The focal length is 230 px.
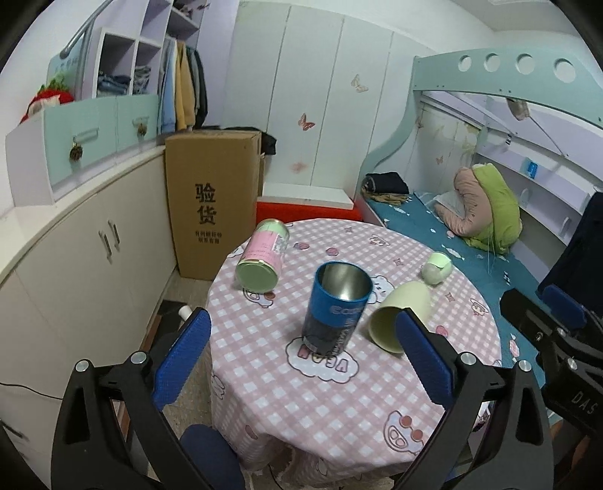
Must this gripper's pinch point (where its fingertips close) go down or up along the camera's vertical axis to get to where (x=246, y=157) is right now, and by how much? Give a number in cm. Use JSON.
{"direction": "up", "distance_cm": 42.6}

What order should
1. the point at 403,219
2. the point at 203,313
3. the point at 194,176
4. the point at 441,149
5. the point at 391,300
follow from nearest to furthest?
the point at 203,313 → the point at 391,300 → the point at 194,176 → the point at 403,219 → the point at 441,149

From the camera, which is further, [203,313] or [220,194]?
[220,194]

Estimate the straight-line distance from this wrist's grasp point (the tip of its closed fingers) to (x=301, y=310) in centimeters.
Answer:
22.8

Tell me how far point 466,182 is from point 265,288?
67.17 inches

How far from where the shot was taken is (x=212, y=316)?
310 mm

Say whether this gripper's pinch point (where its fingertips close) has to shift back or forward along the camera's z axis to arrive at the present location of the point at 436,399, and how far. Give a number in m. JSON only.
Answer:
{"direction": "back", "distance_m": 0.071}

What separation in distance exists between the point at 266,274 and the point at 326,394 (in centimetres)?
19.0

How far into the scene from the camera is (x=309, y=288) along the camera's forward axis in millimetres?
395

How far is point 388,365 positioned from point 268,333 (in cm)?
17.4

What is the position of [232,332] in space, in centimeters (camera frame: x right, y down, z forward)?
(-9.5, 11.9, 29.4)

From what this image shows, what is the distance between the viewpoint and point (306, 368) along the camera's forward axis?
0.865 ft

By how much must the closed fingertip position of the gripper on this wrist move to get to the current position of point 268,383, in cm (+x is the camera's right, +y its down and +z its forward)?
(-3.9, 12.9, 10.8)

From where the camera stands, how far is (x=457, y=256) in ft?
3.770

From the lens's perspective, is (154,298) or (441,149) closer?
(154,298)

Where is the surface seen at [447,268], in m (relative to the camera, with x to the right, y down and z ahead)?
(0.305, 0.048, 0.414)

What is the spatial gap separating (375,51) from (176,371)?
200.1 cm

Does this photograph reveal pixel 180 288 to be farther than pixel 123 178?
Yes

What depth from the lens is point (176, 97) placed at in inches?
35.57

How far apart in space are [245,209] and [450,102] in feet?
6.176

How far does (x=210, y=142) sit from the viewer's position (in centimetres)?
90.8

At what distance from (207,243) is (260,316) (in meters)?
0.991

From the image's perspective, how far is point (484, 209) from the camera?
1202 millimetres

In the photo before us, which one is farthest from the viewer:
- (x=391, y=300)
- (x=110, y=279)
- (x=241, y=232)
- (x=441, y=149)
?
(x=441, y=149)

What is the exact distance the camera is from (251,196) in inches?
44.04

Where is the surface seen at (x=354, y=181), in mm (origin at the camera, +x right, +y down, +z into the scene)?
(440, -525, 1850)

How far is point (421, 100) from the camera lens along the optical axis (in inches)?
56.12
